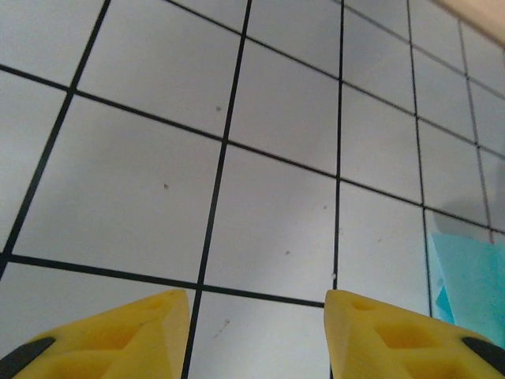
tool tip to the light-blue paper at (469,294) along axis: 0.141m
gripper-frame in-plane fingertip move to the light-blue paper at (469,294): Right 0.194m, down 0.135m
